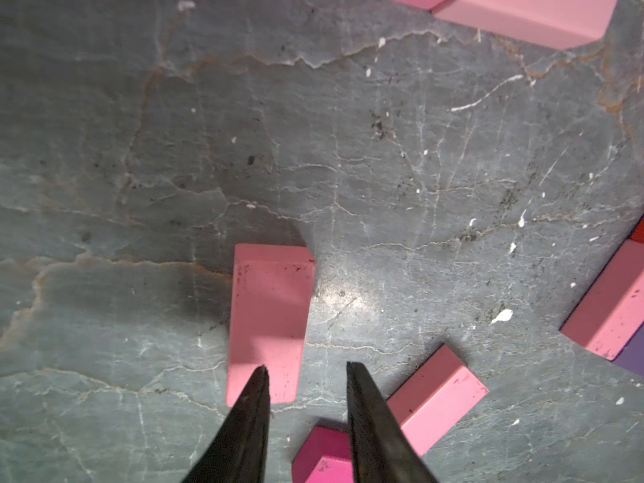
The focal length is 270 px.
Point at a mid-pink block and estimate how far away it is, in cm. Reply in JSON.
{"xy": [273, 289], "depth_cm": 9.1}
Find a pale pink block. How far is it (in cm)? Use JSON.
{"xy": [442, 391], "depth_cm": 13.2}
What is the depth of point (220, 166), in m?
0.094
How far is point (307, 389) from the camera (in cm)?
13.3
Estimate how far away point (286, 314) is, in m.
0.094
